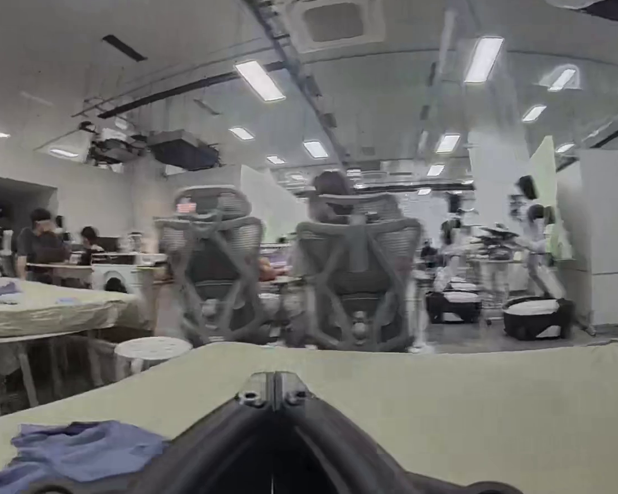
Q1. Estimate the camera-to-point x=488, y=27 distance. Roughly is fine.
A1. 451 centimeters

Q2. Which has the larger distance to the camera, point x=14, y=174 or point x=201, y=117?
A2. point x=201, y=117

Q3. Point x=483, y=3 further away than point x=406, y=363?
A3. yep

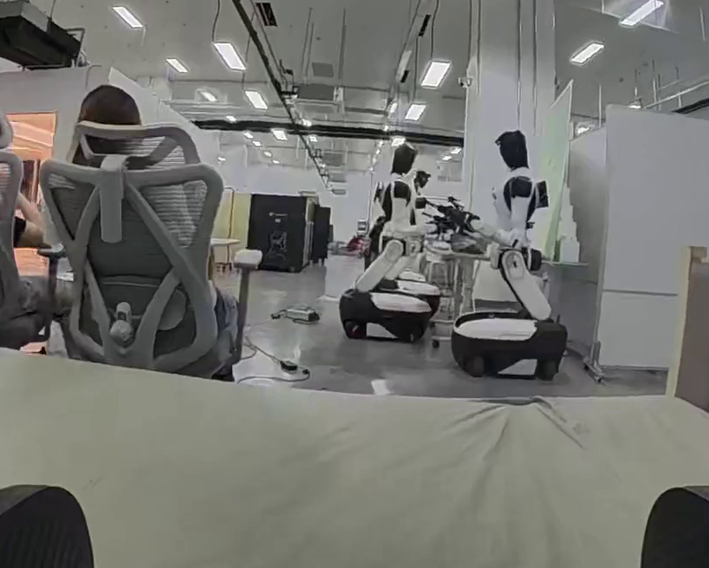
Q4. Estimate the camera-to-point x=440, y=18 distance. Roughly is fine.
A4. 645 centimeters

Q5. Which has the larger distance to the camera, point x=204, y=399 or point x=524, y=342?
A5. point x=524, y=342

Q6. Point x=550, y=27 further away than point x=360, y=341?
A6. yep

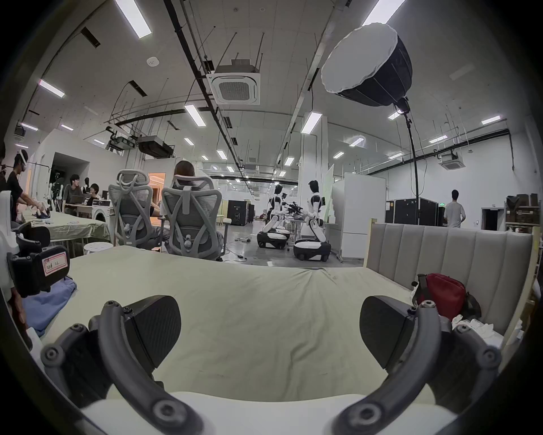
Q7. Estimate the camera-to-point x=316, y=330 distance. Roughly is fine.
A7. 41 centimeters

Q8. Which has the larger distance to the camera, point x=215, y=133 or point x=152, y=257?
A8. point x=215, y=133

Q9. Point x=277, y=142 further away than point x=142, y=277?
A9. yep

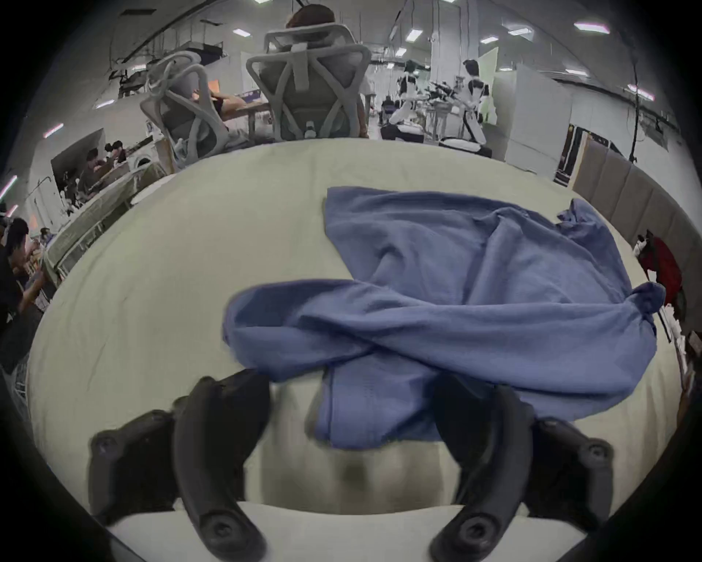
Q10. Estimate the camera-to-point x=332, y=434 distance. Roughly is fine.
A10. 10 centimeters

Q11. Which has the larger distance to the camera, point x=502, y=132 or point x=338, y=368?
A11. point x=502, y=132

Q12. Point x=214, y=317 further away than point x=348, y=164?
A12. nope

